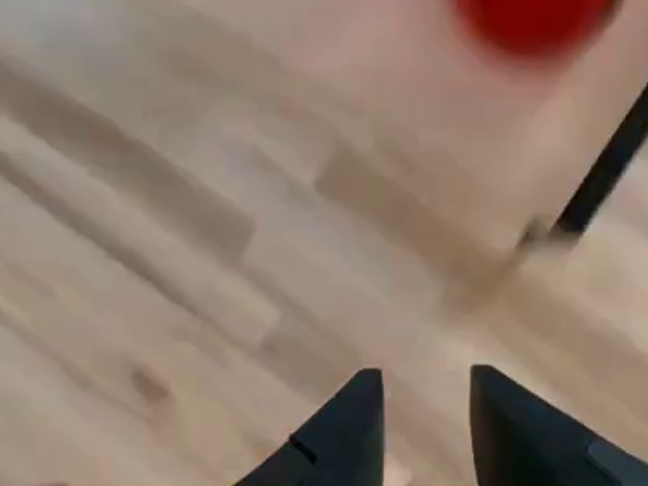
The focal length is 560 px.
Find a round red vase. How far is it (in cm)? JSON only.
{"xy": [536, 7], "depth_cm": 20.4}
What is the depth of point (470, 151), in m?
0.381
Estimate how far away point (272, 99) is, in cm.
40.3
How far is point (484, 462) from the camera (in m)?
0.094
